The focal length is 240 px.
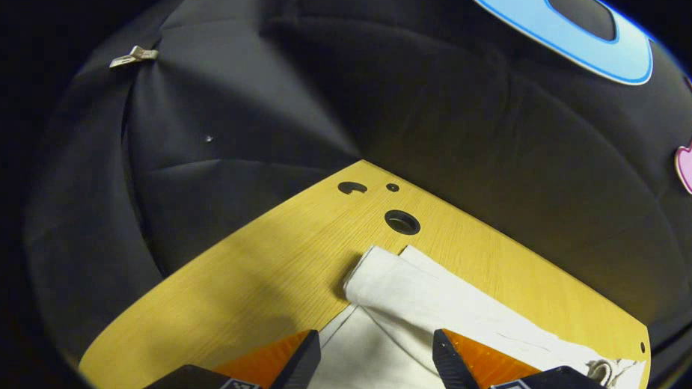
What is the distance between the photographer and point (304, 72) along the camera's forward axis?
359mm

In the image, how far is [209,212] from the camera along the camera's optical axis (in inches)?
18.10

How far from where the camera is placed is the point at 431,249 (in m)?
0.28

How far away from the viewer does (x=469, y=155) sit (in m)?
0.32

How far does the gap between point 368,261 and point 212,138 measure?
39.1 cm

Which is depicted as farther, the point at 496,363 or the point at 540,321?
the point at 540,321

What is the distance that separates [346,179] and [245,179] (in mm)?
214

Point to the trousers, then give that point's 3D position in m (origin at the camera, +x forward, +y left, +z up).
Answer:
[380,372], at (0.133, -0.021, -0.152)

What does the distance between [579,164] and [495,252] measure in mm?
205

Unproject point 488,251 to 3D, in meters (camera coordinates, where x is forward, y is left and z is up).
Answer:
(0.305, -0.214, -0.093)

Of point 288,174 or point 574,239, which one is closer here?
point 574,239

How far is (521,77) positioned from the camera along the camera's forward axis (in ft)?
0.67

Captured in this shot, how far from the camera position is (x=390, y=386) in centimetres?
12.1

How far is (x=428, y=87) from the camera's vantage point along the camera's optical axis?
29.0 cm

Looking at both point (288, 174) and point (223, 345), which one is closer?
point (223, 345)

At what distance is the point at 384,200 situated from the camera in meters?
0.36

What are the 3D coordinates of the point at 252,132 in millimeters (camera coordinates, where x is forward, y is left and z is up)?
(414, 176, 136)

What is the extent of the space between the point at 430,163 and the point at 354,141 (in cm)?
14.7
